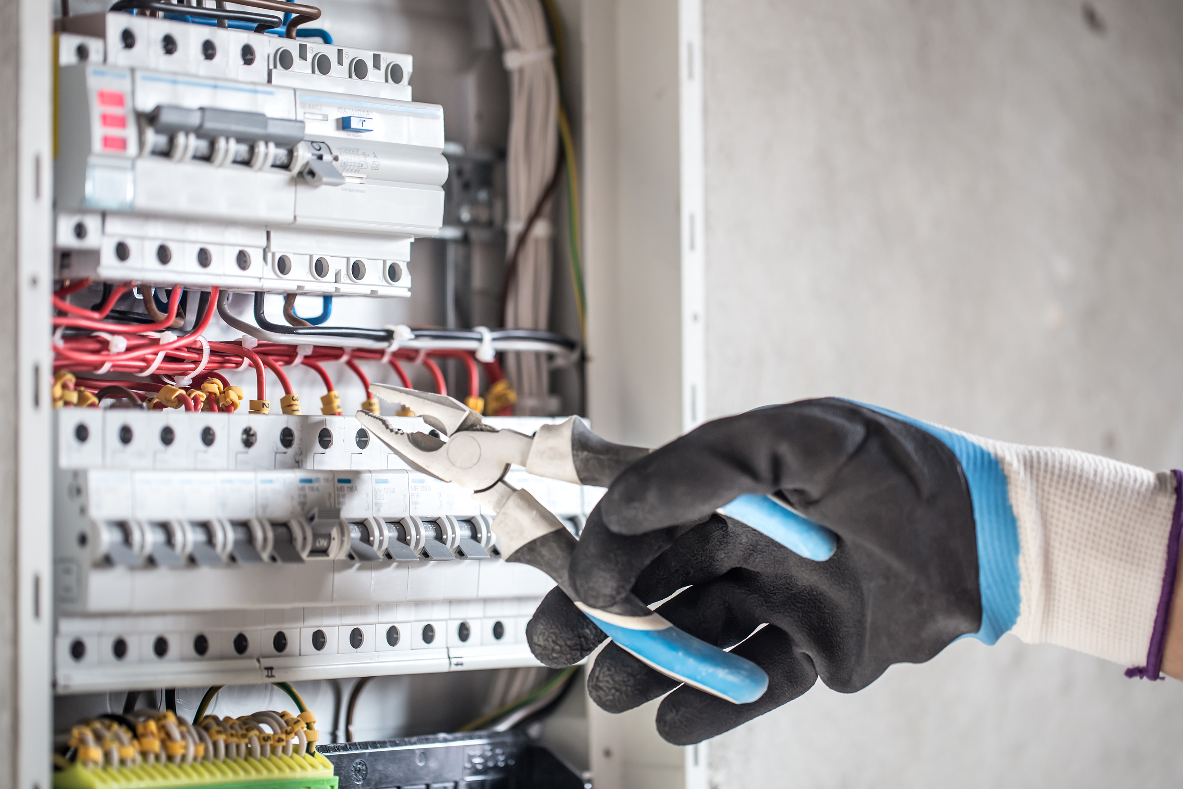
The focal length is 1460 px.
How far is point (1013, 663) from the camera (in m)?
0.893
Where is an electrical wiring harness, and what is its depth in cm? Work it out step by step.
Location: (261, 352)
Edges: (55, 352), (573, 362)
Apparent span = sqrt((573 - 55)^2 + (362 - 352)^2) = 518 px
Physical span ≈ 23.0 cm
Depth = focal length * physical span / apparent span = 1460 * 23.0 / 518 = 64.8 cm
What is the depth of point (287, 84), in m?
0.590
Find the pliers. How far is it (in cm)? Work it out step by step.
Location: (556, 543)
Edges: (372, 387), (766, 674)
Apparent span = sqrt((766 - 372)^2 + (674 - 387)^2) = 487 px
Physical span ≈ 18.3 cm
Depth = focal length * physical span / apparent span = 1460 * 18.3 / 487 = 54.9 cm
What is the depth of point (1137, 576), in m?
0.533
